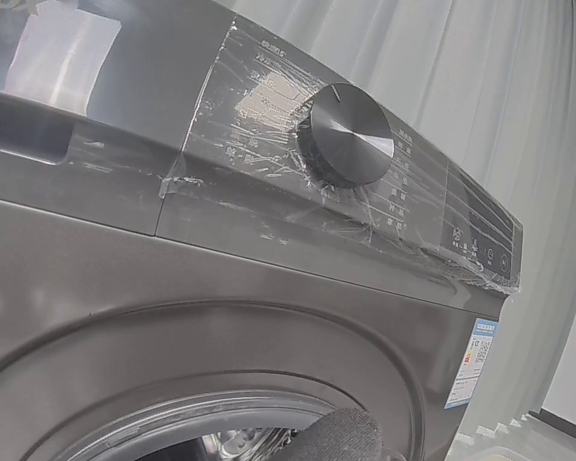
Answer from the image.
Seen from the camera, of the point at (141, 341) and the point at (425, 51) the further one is the point at (425, 51).
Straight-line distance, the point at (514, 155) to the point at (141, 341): 138.5 cm.
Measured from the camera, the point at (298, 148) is 17.0 cm away.
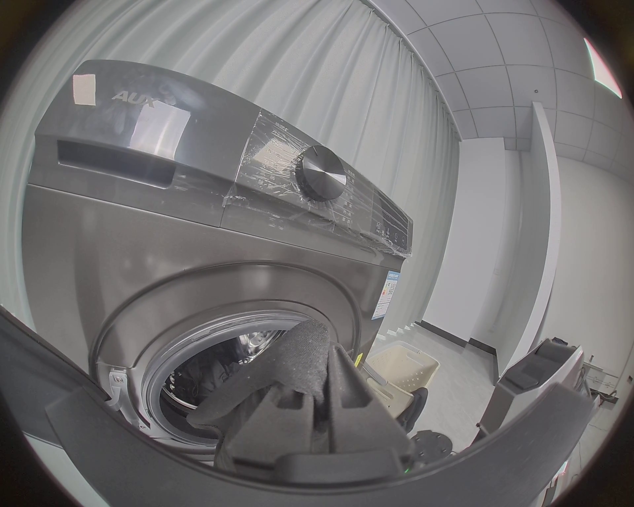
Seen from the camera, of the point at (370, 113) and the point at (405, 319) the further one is the point at (405, 319).
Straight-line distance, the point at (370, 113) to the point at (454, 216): 196.4 cm.
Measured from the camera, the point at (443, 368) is 109.8 cm away.
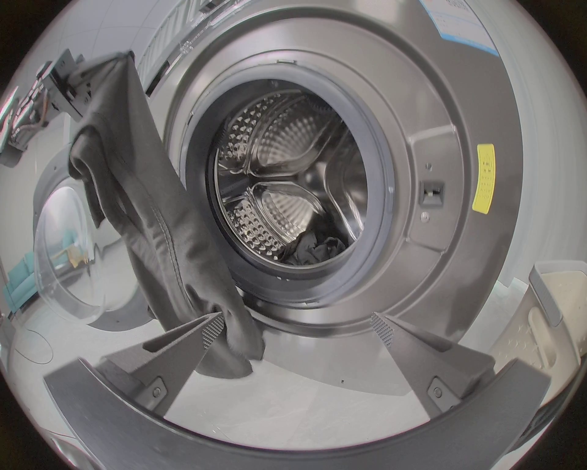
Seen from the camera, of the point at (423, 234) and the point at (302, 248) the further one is the point at (302, 248).
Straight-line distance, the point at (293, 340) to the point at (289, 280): 12.5 cm.
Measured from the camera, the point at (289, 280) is 26.3 cm away.
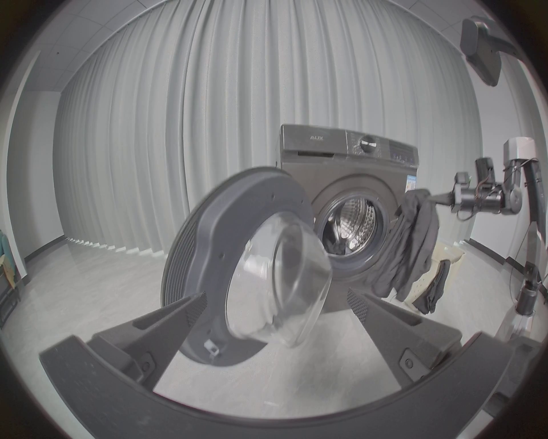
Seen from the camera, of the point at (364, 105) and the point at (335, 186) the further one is the point at (364, 105).
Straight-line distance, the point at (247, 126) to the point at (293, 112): 31.9 cm.
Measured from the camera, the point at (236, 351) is 22.8 cm away.
